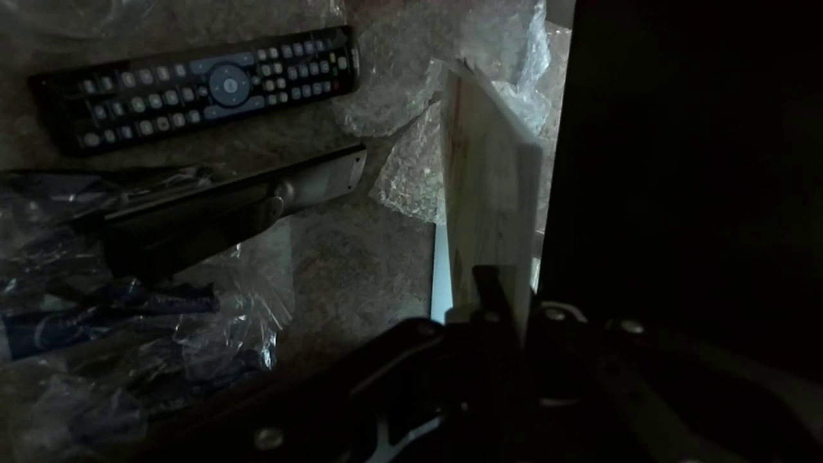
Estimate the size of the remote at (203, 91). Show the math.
Actual span ≈ 20.0 cm
Edges: (41, 118), (357, 67)
Span in pixels = √((357 − 41)² + (118 − 67)²) = 320 px
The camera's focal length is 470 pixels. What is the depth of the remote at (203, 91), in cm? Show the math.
Distance from the camera = focal length × actual span / span in pixels = 470 × 20.0 / 320 = 29.4 cm
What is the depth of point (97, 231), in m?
0.265
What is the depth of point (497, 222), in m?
0.145
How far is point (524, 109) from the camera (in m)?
0.484
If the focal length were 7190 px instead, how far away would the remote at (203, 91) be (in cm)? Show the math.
Distance from the camera = focal length × actual span / span in pixels = 7190 × 20.0 / 320 = 449.4 cm
